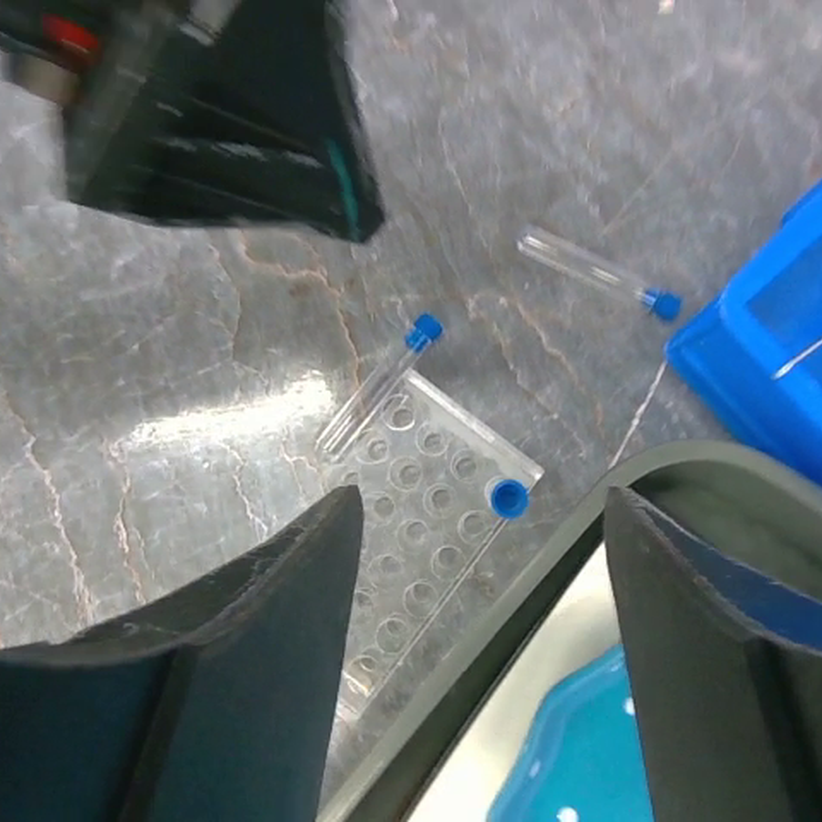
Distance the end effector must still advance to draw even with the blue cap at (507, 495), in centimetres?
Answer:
approx. 9.7cm
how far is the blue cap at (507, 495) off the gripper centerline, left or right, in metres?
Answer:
right: 0.010m
